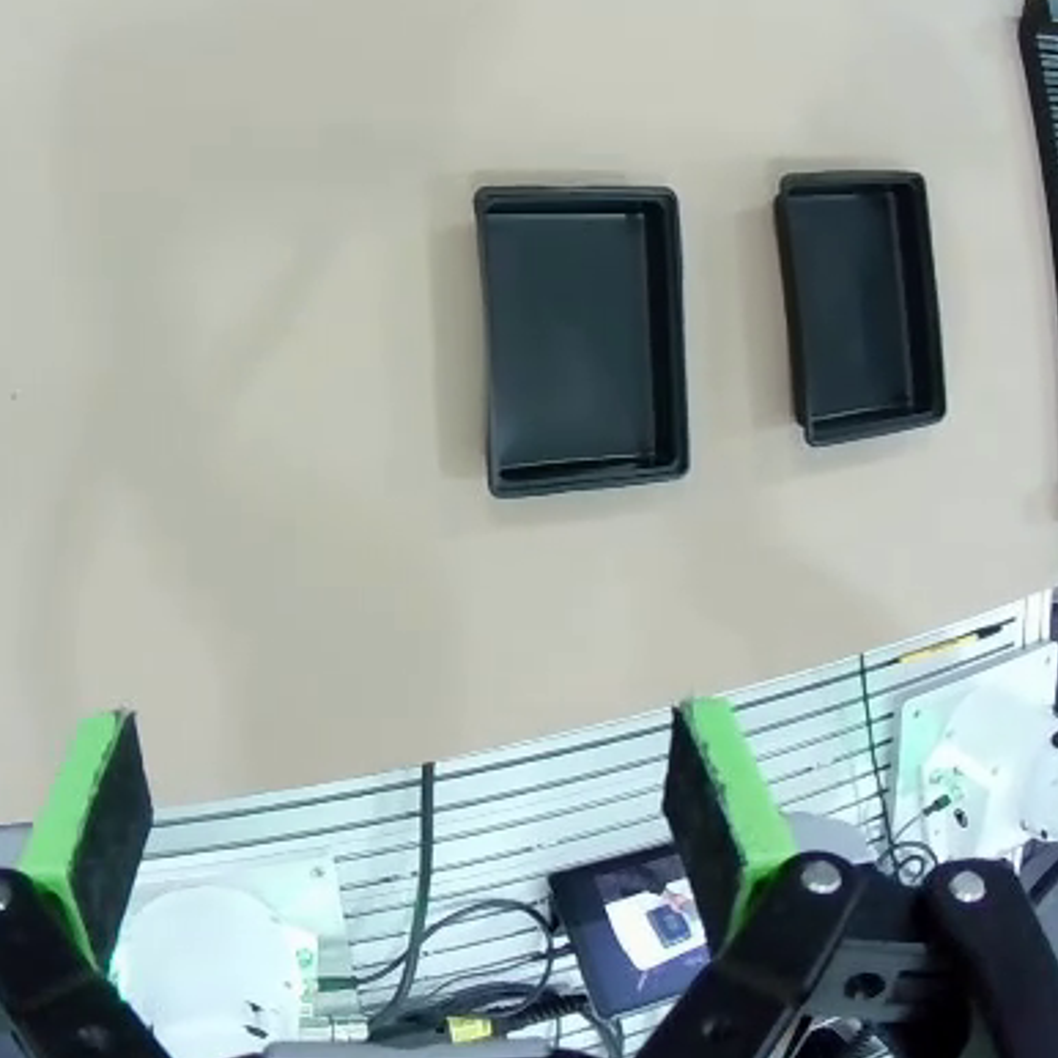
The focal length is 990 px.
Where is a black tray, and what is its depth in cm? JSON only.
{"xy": [579, 261], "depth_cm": 63.0}
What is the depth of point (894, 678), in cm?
88.3
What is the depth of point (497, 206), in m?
0.591
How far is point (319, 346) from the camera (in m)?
0.597
